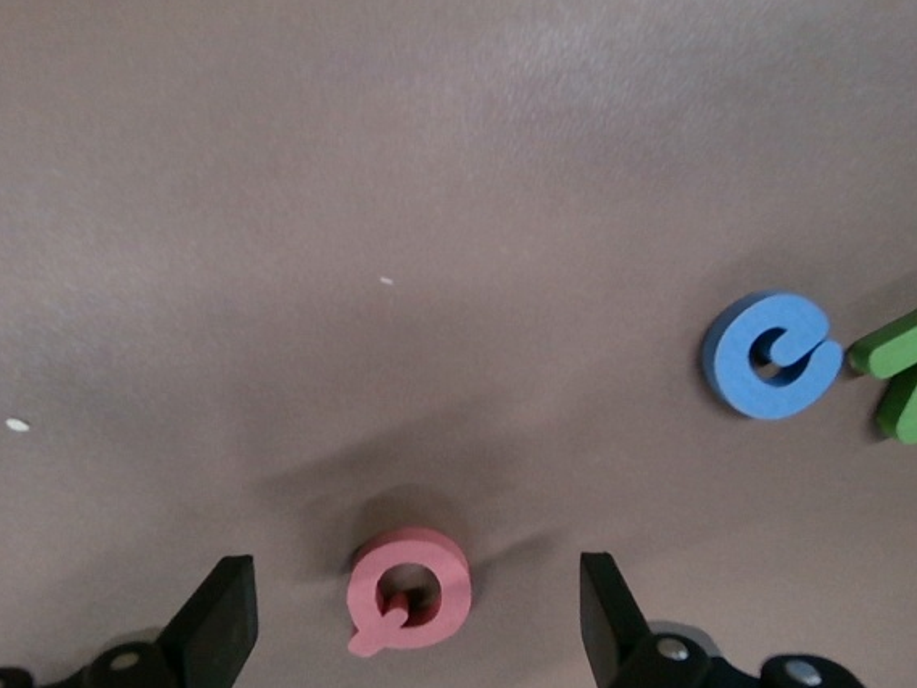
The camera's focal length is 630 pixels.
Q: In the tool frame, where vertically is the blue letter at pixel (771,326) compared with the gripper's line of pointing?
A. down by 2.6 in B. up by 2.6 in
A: B. up by 2.6 in
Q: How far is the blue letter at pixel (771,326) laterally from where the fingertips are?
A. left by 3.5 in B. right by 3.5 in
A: B. right by 3.5 in
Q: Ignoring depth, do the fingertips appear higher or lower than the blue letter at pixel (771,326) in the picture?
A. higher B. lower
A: B. lower
